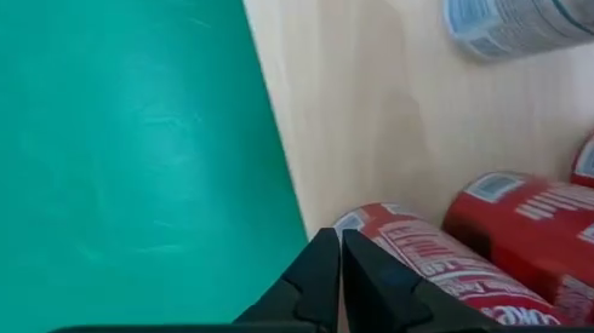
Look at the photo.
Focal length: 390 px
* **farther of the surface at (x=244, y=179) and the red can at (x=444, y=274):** the surface at (x=244, y=179)
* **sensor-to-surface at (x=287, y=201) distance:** 23cm
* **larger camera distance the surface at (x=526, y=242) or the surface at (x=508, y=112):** the surface at (x=508, y=112)
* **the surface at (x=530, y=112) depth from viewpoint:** 19cm
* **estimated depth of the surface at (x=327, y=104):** 19cm
